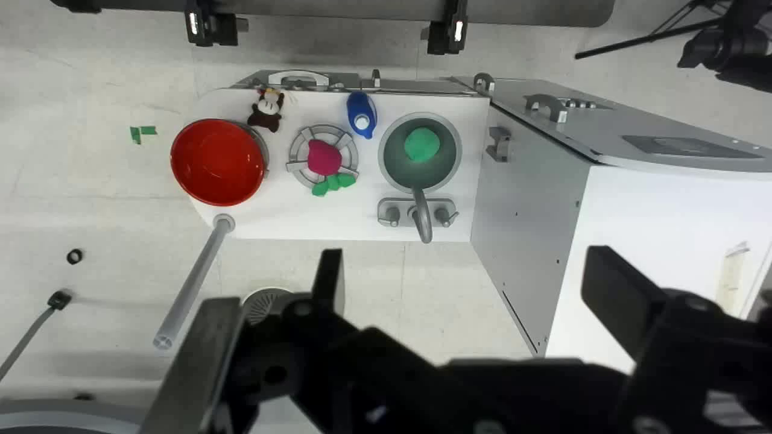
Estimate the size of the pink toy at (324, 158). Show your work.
True size ≈ 6.0 cm
Opposite edges: (324, 175), (325, 142)
Apparent size = √((325 − 324)² + (175 − 142)²) = 33 px
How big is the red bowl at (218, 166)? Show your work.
True size ≈ 15.0 cm
Opposite edges: (203, 201), (231, 123)
Apparent size = √((231 − 203)² + (201 − 123)²) = 83 px
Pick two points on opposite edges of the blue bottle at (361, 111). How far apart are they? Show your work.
True size ≈ 8.4 cm
Opposite edges: (359, 91), (364, 137)
Apparent size = √((364 − 359)² + (137 − 91)²) = 46 px
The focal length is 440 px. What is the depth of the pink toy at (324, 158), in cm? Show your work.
Distance = focal length × true size / apparent size = 440 × 6.0 / 33 = 80.0 cm
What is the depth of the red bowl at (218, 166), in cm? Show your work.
Distance = focal length × true size / apparent size = 440 × 15.0 / 83 = 79.5 cm
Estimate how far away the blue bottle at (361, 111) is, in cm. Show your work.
Distance = focal length × true size / apparent size = 440 × 8.4 / 46 = 80.3 cm
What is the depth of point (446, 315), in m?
1.454
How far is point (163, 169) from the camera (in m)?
1.282
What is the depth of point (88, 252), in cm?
137.3
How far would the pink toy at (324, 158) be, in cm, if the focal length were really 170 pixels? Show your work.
Distance = focal length × true size / apparent size = 170 × 6.0 / 33 = 30.9 cm
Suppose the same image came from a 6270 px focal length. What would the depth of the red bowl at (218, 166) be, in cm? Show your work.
Distance = focal length × true size / apparent size = 6270 × 15.0 / 83 = 1133.1 cm
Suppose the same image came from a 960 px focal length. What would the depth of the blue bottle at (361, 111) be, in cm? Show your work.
Distance = focal length × true size / apparent size = 960 × 8.4 / 46 = 175.3 cm
